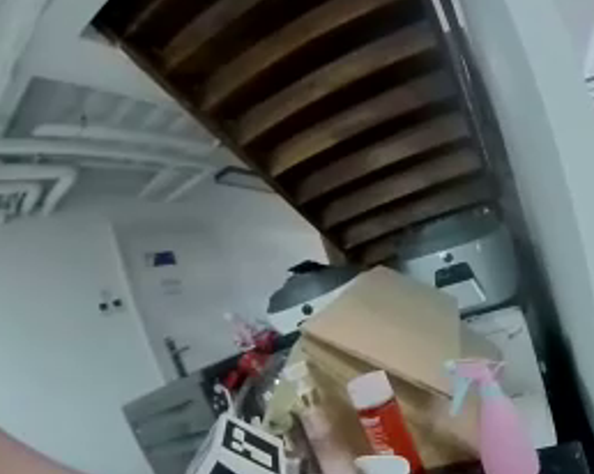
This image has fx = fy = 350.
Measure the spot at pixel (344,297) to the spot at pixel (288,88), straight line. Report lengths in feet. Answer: About 5.2ft.
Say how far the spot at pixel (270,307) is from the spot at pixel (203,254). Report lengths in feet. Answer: About 6.0ft.
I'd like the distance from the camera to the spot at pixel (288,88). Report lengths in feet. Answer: About 6.5ft.
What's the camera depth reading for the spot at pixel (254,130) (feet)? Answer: About 6.9ft.
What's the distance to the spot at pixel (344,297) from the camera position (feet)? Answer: About 2.2ft.
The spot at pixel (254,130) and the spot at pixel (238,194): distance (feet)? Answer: About 5.7ft.
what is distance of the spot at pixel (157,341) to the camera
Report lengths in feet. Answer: About 9.1ft.
